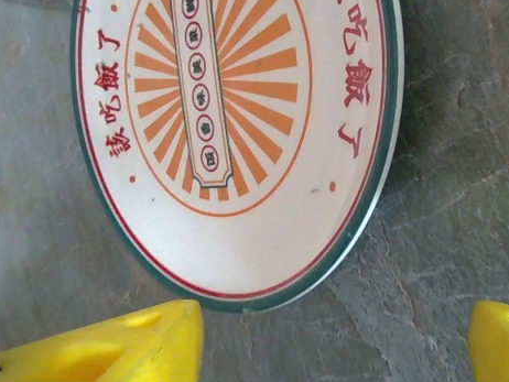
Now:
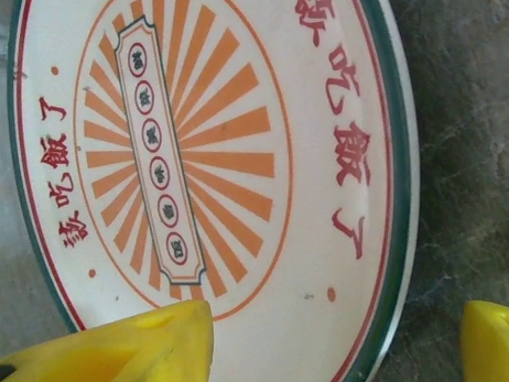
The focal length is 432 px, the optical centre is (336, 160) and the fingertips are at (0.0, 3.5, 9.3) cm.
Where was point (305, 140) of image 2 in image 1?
[323, 73]
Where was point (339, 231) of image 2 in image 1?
[343, 140]
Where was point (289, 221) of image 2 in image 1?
[304, 135]
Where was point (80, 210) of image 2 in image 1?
[126, 127]
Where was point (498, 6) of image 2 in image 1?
out of view
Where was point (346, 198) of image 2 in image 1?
[350, 116]
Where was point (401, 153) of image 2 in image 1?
[392, 81]
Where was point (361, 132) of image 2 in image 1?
[366, 67]
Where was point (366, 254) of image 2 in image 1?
[360, 154]
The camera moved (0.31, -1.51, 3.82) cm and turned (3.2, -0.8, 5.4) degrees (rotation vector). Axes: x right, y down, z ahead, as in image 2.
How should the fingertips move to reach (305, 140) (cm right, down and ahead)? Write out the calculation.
In image 1: (323, 73)
Lens distortion: small
Corrected for the turn = (323, 73) rotated by (-3.2, 0.8, -5.4) degrees = (322, 99)
Shift in y = 99 − 140 = -41 px
Pixels from centre = 99 − 160 = -61 px
Depth = (focal length × move down − pixels from centre × move ahead) ÷ shift = (432 × (-1.51) − (-61) × 3.82) ÷ (-41) = (-652.32 − (-233.02)) ÷ (-41) = -419.3 ÷ (-41) = 10.2 cm
Right of the camera = (x − centre x) × depth ÷ focal length = (305 − 336) × 10.2 ÷ 432 = -0.7 cm
Down from the camera = (y − centre y) × depth ÷ focal length = (140 − 160) × 10.2 ÷ 432 = -0.5 cm
From the fingertips = (right, down, depth) − fingertips = (-0.7, -0.5, 10.2) − (0.0, 3.5, 9.3) = (-0.7, -4.0, 0.9) cm
Between the fingers? no
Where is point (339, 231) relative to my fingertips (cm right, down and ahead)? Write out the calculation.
In image 1: (343, 140)
Lens distortion: small
Corrected for the turn = (343, 140) rotated by (-3.2, 0.8, -5.4) degrees = (348, 163)
Shift in y = 163 − 231 = -68 px
Pixels from centre = 163 − 160 = 3 px
Depth = (focal length × move down − pixels from centre × move ahead) ÷ shift = (432 × (-1.51) − 3 × 3.82) ÷ (-68) = (-652.32 − 11.46) ÷ (-68) = -663.78 ÷ (-68) = 9.8 cm
Right of the camera = (x − centre x) × depth ÷ focal length = (339 − 336) × 9.8 ÷ 432 = 0.1 cm
Down from the camera = (y − centre y) × depth ÷ focal length = (231 − 160) × 9.8 ÷ 432 = 1.6 cm
From the fingertips = (right, down, depth) − fingertips = (0.1, 1.6, 9.8) − (0.0, 3.5, 9.3) = (0.1, -1.9, 0.5) cm
Between the fingers? maybe
